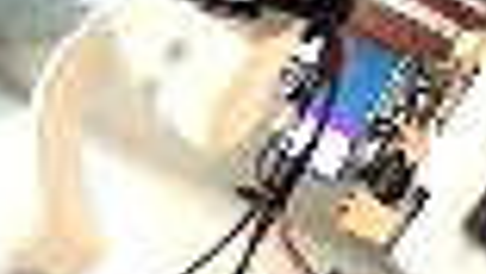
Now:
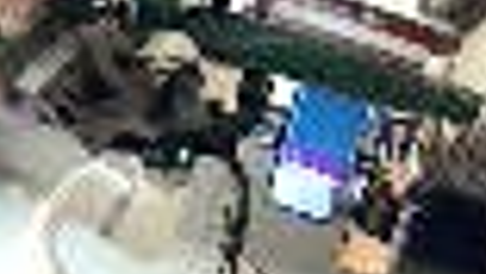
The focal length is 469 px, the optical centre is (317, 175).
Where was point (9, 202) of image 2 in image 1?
[26, 119]
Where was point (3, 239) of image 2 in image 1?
[12, 156]
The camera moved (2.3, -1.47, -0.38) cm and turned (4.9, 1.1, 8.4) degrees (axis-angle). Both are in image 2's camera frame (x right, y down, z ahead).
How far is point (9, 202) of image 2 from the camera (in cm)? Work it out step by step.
Same point in image 1: (26, 119)
Lens distortion: too large to triangulate
Depth by eye ≈ 246.1 cm
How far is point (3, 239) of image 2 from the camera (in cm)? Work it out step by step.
Same point in image 1: (12, 156)
Lens distortion: too large to triangulate
Depth by eye ≈ 225.1 cm
